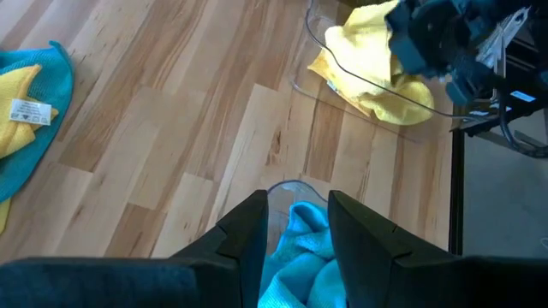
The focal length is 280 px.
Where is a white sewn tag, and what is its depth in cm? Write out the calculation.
Position in the image: (31, 112)
Endpoints: (29, 122), (32, 102)
Size in the image = sqrt((32 - 29)^2 + (122 - 102)^2) = 20 px
True size ≈ 2.0 cm
Depth = focal length * true size / size in the image = 280 * 2.0 / 20 = 28.0 cm
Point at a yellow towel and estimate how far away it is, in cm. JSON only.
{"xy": [356, 41], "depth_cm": 34.7}
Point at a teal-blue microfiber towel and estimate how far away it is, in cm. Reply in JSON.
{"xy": [50, 90], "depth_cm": 30.0}
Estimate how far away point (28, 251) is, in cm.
26.2
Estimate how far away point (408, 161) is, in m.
0.396
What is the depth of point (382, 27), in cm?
34.5
